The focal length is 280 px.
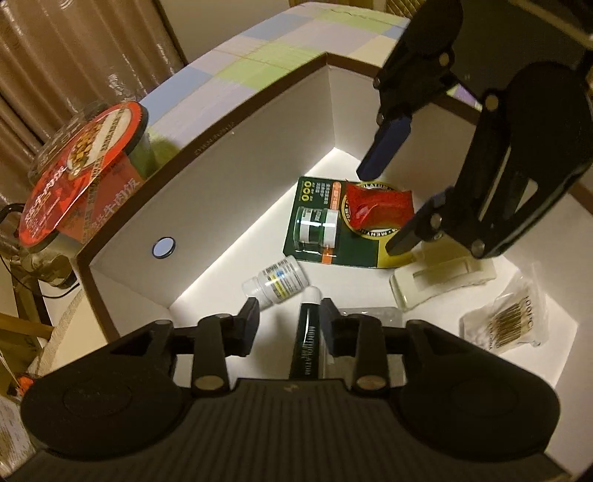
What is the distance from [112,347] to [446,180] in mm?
240

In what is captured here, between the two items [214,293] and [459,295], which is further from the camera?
[214,293]

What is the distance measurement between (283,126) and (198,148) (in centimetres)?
7.6

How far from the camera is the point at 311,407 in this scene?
0.050 meters

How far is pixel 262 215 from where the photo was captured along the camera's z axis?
25.9 cm

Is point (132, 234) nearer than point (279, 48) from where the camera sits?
Yes

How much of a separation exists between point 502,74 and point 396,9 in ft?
3.458

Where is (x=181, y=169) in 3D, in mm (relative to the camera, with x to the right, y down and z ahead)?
(-70, -43, 164)

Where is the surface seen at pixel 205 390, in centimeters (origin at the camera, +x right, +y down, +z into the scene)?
(-2.0, 3.6, 5.5)

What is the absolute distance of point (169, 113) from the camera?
0.379 metres

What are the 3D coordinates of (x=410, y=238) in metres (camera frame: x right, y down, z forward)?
(0.068, 0.001, 0.148)

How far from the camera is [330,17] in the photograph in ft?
1.575

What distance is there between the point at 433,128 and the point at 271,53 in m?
0.378

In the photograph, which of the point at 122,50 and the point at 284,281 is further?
the point at 122,50

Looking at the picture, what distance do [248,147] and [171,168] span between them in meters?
0.062

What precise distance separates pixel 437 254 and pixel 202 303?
197 mm

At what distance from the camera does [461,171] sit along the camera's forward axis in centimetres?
10.3

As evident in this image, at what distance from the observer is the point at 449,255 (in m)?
0.185

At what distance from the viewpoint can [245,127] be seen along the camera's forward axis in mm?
181

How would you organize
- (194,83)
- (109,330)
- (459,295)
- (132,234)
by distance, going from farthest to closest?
1. (194,83)
2. (459,295)
3. (132,234)
4. (109,330)

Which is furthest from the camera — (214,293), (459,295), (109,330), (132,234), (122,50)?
(122,50)

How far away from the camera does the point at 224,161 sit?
0.187 metres

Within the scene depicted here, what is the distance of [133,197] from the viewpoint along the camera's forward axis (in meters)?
0.150
